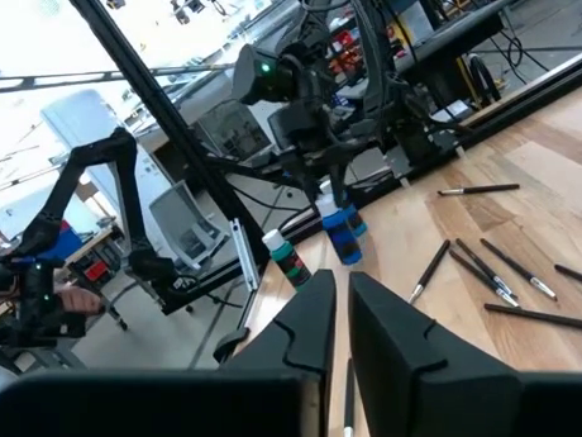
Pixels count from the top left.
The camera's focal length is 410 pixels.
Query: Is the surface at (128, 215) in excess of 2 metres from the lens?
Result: No.
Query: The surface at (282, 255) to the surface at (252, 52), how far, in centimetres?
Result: About 27.8 centimetres.
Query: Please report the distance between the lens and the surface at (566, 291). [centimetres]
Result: About 32.1 centimetres.
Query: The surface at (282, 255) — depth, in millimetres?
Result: About 595 millimetres.
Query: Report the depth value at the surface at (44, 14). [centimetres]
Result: About 357.6 centimetres.
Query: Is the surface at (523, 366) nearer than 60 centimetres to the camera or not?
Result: Yes.
